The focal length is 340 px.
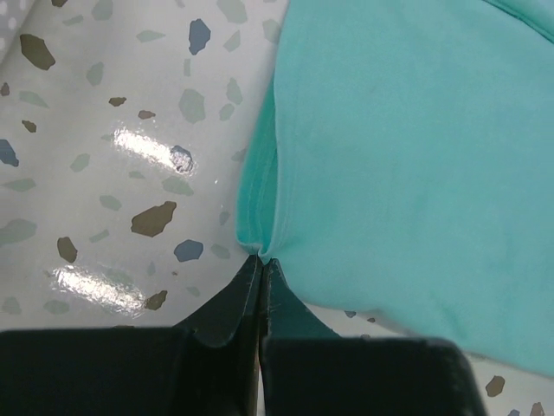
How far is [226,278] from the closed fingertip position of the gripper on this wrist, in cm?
4.9

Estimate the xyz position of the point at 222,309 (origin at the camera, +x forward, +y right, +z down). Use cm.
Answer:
(8.8, -1.6, 2.6)

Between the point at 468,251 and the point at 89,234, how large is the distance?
0.755ft

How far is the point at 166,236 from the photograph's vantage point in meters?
0.184

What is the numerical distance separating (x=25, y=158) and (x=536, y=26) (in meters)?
0.341

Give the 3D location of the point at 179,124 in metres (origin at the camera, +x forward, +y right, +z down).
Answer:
(0.190, -0.058, -0.049)

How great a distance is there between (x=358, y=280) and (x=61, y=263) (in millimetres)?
163

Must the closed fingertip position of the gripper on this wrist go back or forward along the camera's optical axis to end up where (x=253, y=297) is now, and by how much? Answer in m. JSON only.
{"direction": "back", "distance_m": 0.050}

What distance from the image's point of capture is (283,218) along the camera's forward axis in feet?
0.639

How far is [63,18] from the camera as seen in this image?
0.592 ft

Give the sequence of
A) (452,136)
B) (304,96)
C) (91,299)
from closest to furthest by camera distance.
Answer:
(91,299), (304,96), (452,136)

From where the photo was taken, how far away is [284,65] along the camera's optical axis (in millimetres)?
204

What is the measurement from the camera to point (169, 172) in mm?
187

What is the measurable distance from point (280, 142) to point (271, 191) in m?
0.030

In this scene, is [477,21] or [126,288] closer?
[126,288]

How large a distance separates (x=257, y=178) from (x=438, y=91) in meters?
0.138

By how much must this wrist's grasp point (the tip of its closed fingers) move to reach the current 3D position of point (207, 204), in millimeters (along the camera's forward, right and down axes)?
(42, -34, -28)

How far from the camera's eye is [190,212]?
0.617 feet

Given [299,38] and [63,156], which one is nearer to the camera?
[63,156]

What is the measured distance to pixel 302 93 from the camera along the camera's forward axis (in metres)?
0.205

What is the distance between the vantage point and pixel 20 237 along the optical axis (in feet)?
0.555

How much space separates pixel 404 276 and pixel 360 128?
9.6cm

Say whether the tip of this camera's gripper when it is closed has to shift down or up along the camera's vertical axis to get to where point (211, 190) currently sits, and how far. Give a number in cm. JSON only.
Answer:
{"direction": "up", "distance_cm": 3.6}

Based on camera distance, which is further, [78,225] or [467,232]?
[467,232]

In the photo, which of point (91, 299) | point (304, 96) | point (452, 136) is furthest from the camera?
point (452, 136)

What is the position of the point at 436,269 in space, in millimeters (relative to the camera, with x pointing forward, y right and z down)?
(216, 99, 37)

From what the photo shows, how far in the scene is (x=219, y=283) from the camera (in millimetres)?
189
